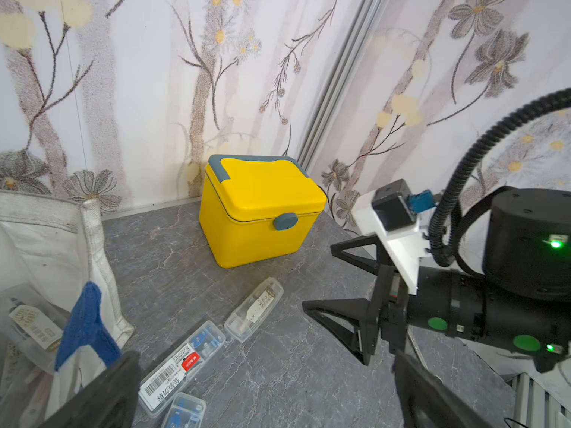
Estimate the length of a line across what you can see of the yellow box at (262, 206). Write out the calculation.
True size ≈ 19.5 cm
Opposite edges: (261, 259), (264, 156)
Apparent size = √((264 - 261)² + (259 - 156)²) = 103 px
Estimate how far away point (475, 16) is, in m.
0.485
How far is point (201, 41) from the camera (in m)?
0.431
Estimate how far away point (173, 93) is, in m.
0.453
